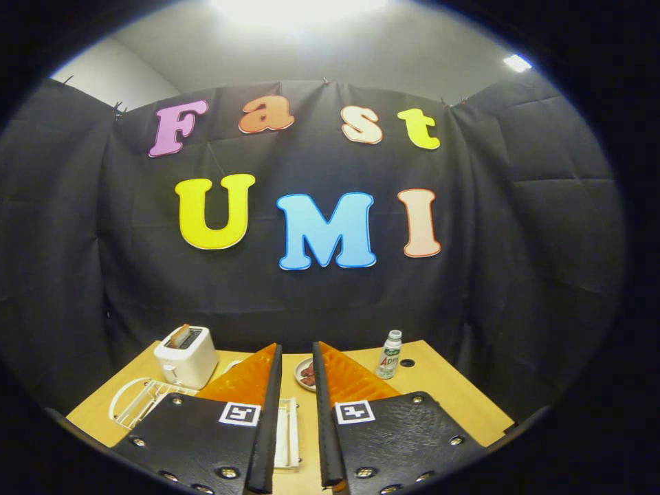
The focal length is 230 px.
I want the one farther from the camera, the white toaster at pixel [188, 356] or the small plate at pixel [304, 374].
My answer is the small plate.
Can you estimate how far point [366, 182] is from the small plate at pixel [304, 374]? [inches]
About 31.3 inches.
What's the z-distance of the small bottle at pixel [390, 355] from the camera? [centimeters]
The camera is 56.2 centimeters from the small bottle at pixel [390, 355].
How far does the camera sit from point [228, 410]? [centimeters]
Somewhere near 5.4 centimeters.
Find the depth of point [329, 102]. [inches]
The depth is 31.2 inches.
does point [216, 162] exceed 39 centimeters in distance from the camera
yes
